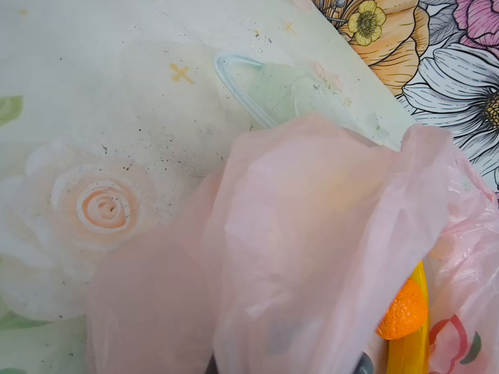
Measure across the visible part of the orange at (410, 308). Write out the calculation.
Real size ≈ 4.8 cm
Edge pixels: (390, 339), (422, 291)
Apparent size = √((422 − 390)² + (339 − 291)²) = 58 px
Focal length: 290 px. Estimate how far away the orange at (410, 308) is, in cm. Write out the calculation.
Depth = focal length × real size ÷ apparent size = 290 × 4.8 ÷ 58 = 24.0 cm
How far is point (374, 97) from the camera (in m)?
0.48
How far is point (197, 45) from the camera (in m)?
0.28
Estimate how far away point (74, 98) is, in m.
0.20
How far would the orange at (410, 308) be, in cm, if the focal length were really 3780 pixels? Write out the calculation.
Depth = focal length × real size ÷ apparent size = 3780 × 4.8 ÷ 58 = 312.8 cm
